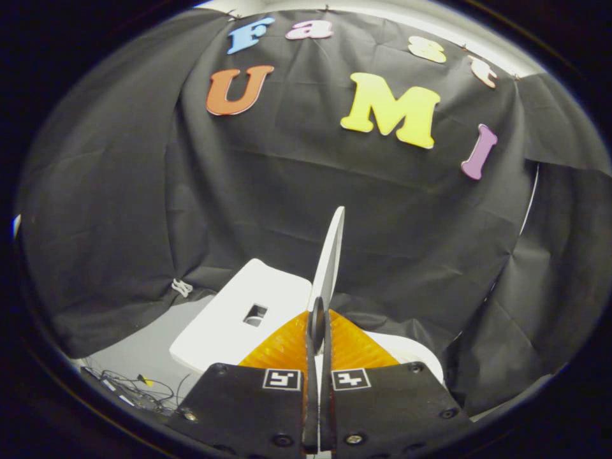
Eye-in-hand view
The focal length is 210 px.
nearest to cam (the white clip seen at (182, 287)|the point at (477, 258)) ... The point at (477, 258).
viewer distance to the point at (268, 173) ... 94 centimetres.
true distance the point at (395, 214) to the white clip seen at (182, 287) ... 144 centimetres.
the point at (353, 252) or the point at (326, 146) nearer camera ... The point at (326, 146).
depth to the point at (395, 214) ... 88 centimetres.
